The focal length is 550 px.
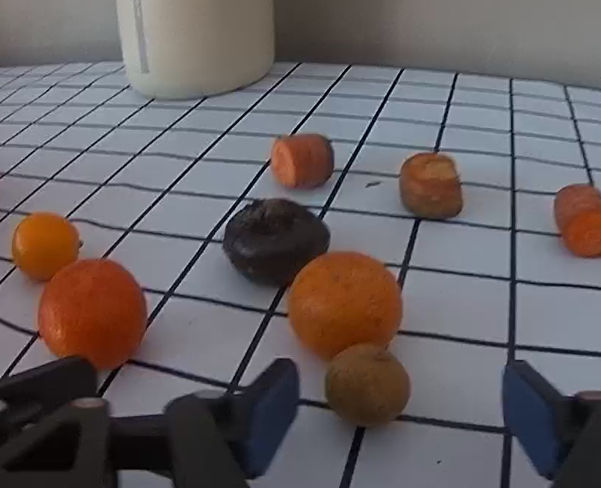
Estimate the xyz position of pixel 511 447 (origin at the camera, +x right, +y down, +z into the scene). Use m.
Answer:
(0.064, 0.065, 0.157)

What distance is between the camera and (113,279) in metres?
0.193

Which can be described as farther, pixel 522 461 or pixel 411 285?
pixel 411 285

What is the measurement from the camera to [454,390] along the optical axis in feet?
0.591

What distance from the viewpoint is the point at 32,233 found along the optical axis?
0.780 ft

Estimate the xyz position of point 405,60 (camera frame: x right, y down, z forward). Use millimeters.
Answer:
(94, -172, 495)

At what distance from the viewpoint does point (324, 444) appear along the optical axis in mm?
167

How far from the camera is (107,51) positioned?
0.596 meters

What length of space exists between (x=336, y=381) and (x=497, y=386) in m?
0.058

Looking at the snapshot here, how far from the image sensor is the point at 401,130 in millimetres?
357

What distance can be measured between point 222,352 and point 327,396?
53 millimetres

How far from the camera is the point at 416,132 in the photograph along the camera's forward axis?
1.158ft

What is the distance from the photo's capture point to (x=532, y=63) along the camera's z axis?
45.4cm

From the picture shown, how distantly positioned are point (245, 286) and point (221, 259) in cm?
2.5

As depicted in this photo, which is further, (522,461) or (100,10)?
(100,10)

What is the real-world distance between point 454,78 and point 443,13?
2.78 inches
